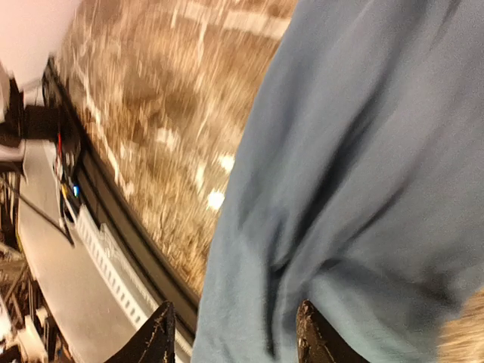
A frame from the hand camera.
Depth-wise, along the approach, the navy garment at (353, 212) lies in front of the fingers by 53 mm.
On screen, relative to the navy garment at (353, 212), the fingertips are lower.
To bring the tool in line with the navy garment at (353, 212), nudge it right.
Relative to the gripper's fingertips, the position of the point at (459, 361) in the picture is lower.
